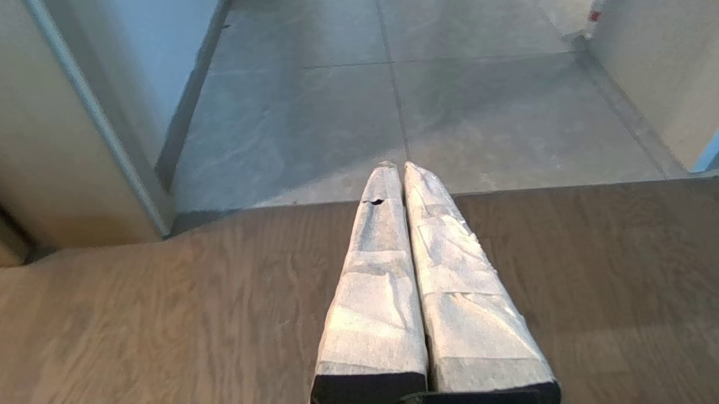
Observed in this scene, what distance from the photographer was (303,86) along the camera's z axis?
137.4cm

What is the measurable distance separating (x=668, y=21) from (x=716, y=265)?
2.013ft

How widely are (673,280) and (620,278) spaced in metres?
0.103

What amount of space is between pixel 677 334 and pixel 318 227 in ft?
2.342

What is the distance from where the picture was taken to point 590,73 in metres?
1.385

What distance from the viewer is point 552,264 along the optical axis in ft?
2.967

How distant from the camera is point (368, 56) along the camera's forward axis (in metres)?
1.494

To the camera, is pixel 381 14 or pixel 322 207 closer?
pixel 322 207

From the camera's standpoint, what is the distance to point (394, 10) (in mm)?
1727

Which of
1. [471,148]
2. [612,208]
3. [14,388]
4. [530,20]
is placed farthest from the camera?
[530,20]

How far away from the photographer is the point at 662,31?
112.0cm

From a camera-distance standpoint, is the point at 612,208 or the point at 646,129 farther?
the point at 646,129

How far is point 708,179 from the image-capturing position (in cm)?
105.3

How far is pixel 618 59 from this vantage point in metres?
1.310

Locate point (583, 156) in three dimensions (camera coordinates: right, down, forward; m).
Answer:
(0.565, -0.115, 1.124)

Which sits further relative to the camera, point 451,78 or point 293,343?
point 451,78

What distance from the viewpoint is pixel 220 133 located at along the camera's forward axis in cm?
122.8

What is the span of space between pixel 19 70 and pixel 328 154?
65.5 cm

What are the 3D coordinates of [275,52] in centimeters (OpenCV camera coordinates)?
(-28.8, -51.1, 152.7)

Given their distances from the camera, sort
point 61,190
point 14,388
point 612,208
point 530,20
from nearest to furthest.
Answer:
point 14,388 < point 61,190 < point 612,208 < point 530,20

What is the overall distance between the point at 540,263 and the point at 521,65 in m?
0.777

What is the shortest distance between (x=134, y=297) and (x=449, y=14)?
1449 millimetres

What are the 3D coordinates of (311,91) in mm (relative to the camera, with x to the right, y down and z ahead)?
(-146, -333, 1355)
